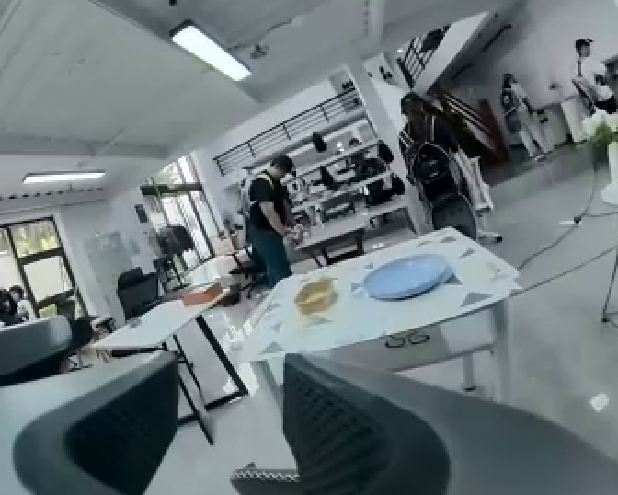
- Taking 6.7 meters as the threshold, is point (54, 229) beyond it from the camera? Return a boolean.
- False
- Compared to point (170, 116), how much farther from the lens is point (164, 161)? [meters] Tell me briefly.
- I'd say 0.85 meters.
- Please identify which of point (46, 273) and point (32, 188) is nearest the camera. Tell me briefly.
- Closer: point (32, 188)
- depth of point (15, 164)
[meters] Tell me briefly.
- Roughly 2.06 meters from the viewpoint.
- How far is point (54, 229) from point (170, 116)? [meters] Tell me briefly.
- I get 3.08 meters.
- Depth estimate for point (107, 17), please. [meters] Tell me briefly.
- That's 1.05 meters.
- Tell me how far it is between point (164, 161) and point (32, 188). [meters] Tell me briefly.
- That's roughly 2.28 meters.
- How distant is point (15, 164) from point (46, 273)? [meters] Tell me briefly.
- ~2.17 meters
